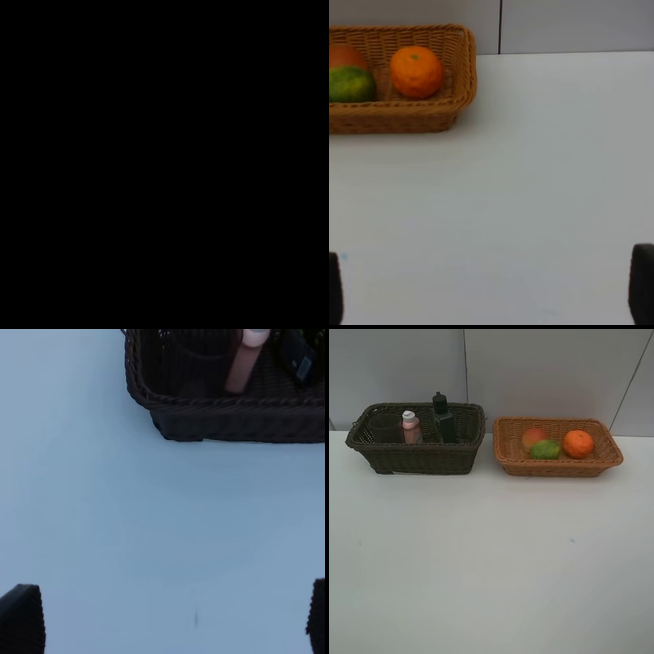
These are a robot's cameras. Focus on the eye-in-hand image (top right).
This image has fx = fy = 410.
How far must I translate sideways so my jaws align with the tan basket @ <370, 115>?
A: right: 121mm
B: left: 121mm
B
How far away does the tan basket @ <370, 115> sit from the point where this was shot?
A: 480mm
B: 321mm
A
